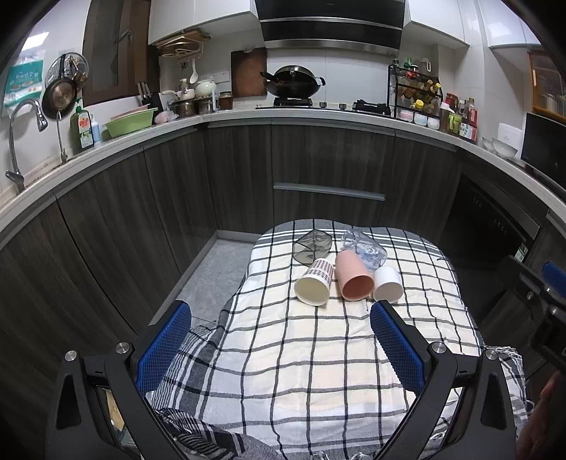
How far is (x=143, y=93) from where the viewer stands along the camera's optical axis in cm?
96.7

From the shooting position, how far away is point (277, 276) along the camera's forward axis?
506 millimetres

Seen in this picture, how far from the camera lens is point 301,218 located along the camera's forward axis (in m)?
1.215

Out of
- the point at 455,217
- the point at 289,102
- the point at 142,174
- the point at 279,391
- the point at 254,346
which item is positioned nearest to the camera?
the point at 279,391

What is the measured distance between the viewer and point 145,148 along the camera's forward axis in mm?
661

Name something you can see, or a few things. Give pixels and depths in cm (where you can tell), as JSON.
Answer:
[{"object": "patterned paper cup", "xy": [314, 286], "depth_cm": 41.3}, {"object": "white cup", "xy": [387, 284], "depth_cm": 39.8}, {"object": "checked cloth", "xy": [301, 357], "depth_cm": 33.8}, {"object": "clear glass", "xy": [364, 248]}, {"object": "pink cup", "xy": [354, 280], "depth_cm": 44.4}, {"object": "floor", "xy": [212, 272], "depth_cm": 120.9}]

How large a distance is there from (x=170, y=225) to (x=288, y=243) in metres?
0.619

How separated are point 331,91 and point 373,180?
770 millimetres

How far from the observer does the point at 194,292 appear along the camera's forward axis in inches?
42.51

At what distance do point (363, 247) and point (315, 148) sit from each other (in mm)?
638

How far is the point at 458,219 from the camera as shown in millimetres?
824

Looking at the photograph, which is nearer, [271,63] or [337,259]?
[337,259]

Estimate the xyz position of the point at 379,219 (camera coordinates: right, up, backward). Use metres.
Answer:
(0.544, 0.111, -1.103)

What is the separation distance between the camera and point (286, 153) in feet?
3.337

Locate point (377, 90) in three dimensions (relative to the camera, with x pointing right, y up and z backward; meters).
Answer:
(0.671, 1.030, -1.125)

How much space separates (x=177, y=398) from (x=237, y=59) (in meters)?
1.825

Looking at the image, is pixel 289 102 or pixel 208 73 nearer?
pixel 289 102

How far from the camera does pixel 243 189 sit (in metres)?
1.188
